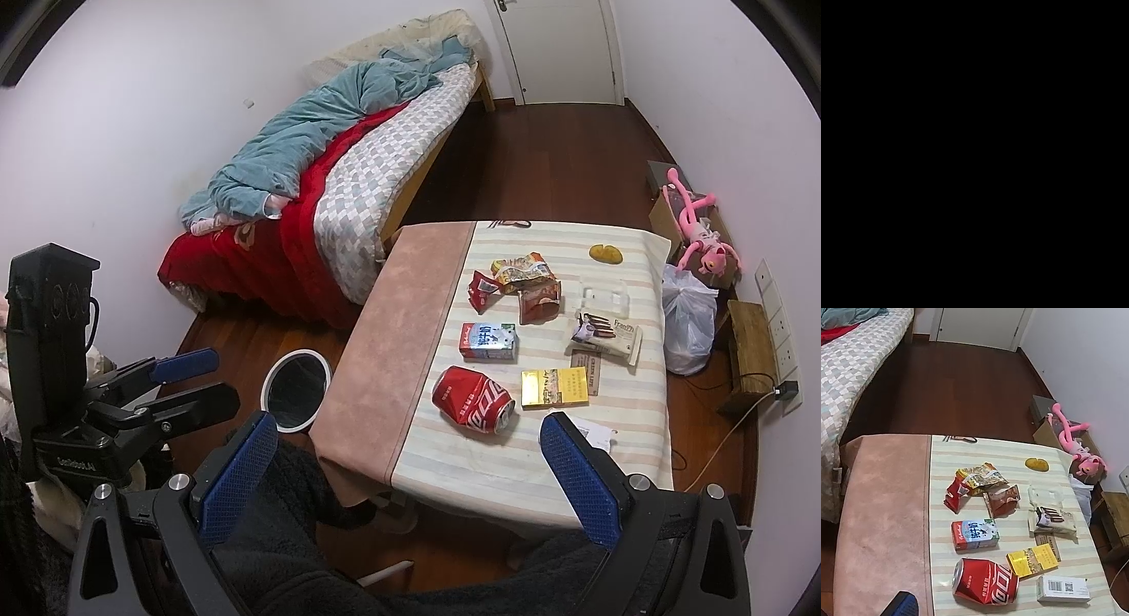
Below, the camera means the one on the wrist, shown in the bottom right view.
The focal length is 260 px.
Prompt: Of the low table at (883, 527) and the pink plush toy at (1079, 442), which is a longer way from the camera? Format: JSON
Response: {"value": "pink plush toy"}

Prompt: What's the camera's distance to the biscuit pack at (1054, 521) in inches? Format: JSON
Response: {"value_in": 21.3}

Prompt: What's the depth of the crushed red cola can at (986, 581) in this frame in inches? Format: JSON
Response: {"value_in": 15.9}

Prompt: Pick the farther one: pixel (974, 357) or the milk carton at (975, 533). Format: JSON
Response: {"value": "pixel (974, 357)"}

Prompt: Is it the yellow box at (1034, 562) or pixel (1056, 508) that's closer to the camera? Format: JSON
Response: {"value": "yellow box at (1034, 562)"}

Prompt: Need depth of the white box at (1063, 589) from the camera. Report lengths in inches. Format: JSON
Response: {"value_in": 17.3}

